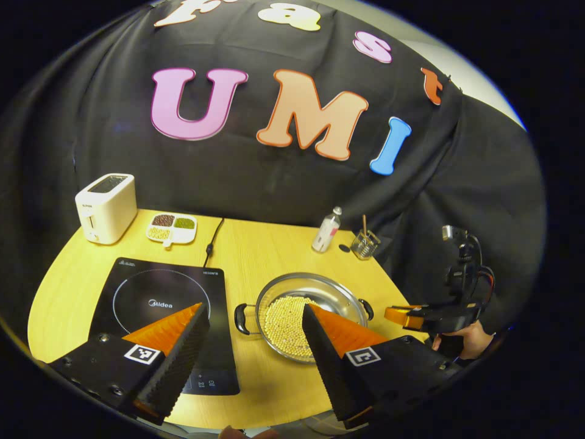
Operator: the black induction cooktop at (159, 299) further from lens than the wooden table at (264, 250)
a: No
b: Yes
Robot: a
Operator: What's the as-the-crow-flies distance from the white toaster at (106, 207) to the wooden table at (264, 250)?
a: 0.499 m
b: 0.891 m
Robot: a
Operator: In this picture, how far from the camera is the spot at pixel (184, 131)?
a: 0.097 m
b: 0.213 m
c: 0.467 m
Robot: c
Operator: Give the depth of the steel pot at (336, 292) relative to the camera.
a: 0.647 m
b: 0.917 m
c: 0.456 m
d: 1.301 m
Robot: c
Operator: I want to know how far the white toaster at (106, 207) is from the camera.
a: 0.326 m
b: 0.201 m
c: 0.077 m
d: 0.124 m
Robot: a
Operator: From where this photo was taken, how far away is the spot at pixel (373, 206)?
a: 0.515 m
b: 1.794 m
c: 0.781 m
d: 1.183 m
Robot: c
